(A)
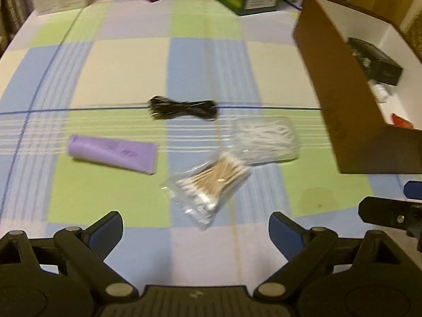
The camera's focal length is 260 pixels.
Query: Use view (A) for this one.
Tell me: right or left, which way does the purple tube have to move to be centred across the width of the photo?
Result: Right.
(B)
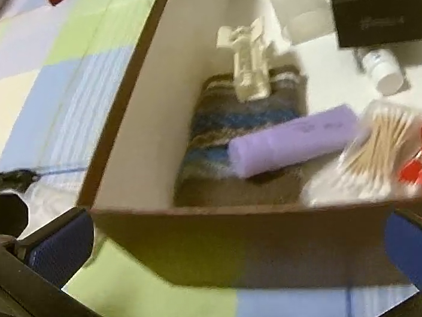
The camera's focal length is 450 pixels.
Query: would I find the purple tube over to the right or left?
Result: Right.
